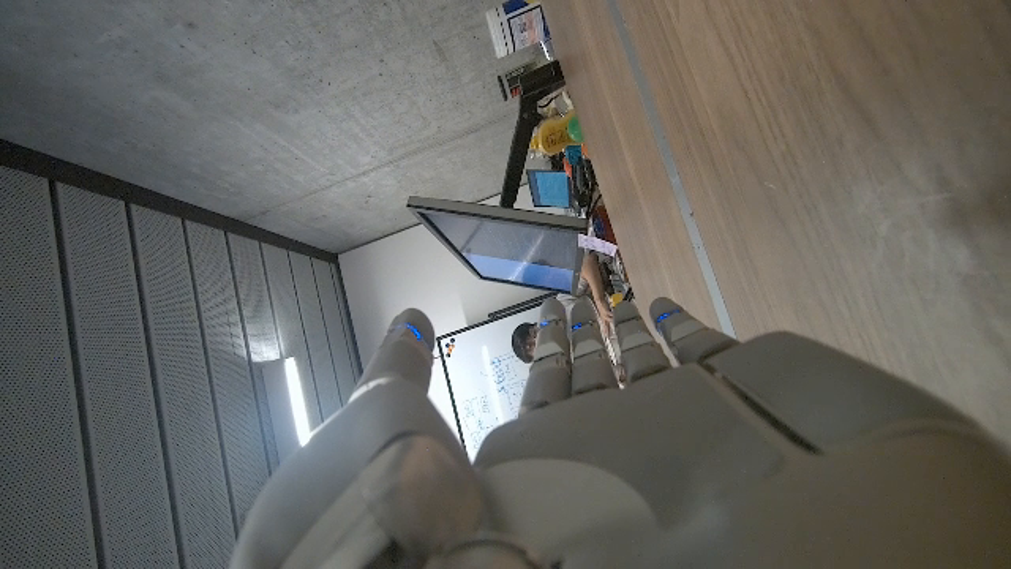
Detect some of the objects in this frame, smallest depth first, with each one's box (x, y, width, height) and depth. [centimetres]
- black monitor arm: [499, 62, 65, 147]; 69.1 cm
- white paper: [578, 234, 40, 24]; 70.0 cm
- black computer monitor: [408, 198, 180, 94]; 84.4 cm
- yellow container: [531, 112, 47, 43]; 112.3 cm
- whiteboard: [439, 307, 101, 153]; 213.6 cm

